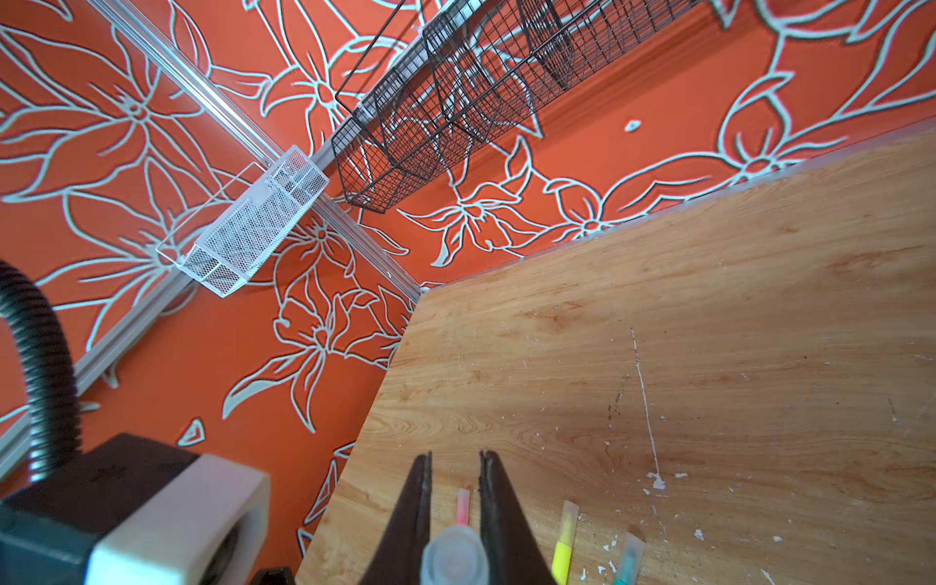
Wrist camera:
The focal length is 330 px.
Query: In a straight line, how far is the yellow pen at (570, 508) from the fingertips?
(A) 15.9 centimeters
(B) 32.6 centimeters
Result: B
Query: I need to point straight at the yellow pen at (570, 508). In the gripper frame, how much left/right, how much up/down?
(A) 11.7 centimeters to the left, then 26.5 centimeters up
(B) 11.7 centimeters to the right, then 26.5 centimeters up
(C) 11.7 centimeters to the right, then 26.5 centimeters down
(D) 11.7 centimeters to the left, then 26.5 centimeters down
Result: C
